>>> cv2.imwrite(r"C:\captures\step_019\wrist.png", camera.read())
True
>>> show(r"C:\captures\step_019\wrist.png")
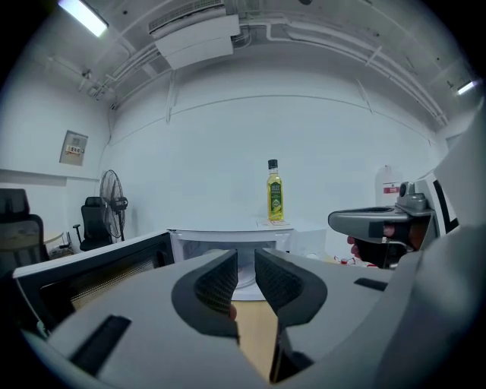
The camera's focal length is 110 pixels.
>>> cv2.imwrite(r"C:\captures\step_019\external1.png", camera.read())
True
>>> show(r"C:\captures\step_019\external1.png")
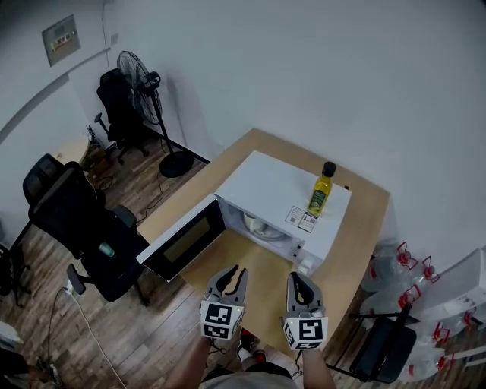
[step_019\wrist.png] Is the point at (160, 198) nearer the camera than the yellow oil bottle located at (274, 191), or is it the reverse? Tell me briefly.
The yellow oil bottle located at (274, 191), I think.
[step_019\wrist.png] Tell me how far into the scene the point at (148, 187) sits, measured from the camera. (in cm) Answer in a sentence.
The depth is 114.0 centimeters.
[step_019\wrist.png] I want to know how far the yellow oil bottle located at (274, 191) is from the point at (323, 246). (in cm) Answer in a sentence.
They're about 21.2 centimeters apart.
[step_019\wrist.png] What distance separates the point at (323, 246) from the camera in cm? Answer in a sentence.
The depth is 23.7 centimeters.
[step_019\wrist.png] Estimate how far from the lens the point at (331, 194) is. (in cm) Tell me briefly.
Estimated at 90.2 centimeters.
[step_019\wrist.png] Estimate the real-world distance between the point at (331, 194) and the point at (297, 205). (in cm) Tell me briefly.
Best guess: 35.4 centimeters.
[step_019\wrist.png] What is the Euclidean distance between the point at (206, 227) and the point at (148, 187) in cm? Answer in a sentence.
They're about 133.4 centimeters apart.
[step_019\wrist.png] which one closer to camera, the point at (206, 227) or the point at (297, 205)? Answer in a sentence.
The point at (206, 227) is nearer the lens.
